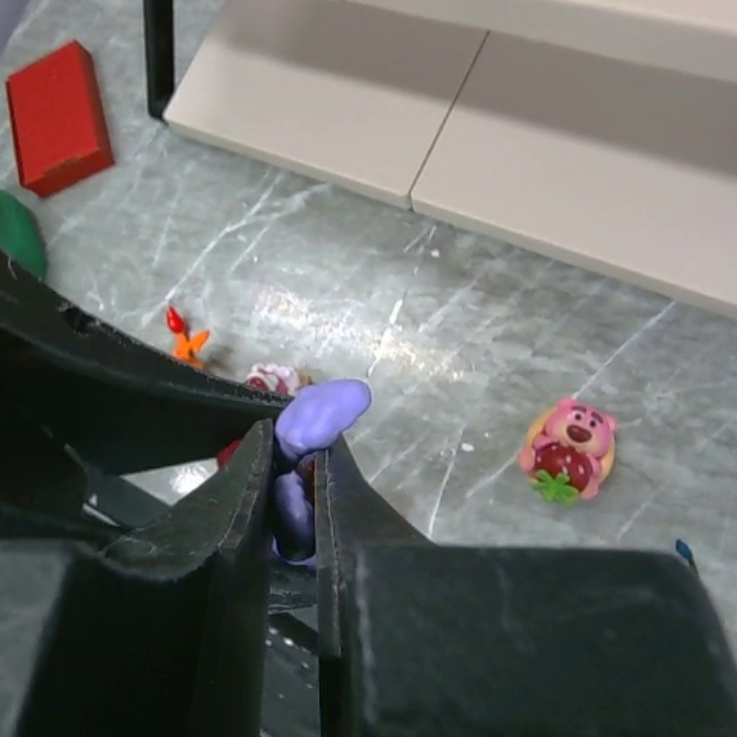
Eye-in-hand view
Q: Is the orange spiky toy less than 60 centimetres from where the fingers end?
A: yes
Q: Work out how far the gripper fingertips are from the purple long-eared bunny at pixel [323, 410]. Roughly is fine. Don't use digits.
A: three centimetres
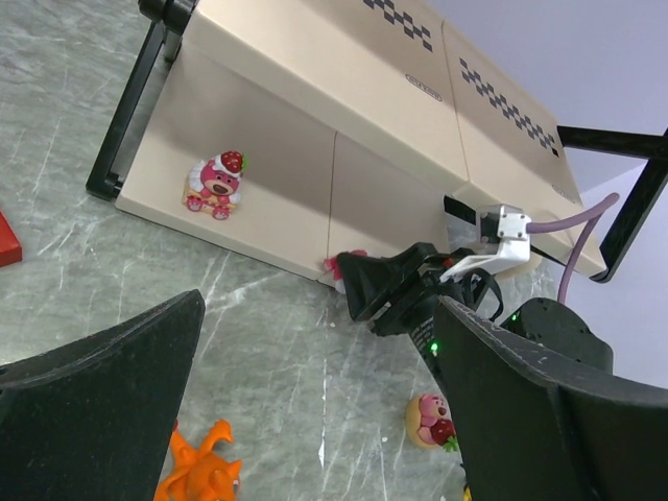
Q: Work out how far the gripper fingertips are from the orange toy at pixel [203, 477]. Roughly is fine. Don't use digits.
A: twenty-three centimetres
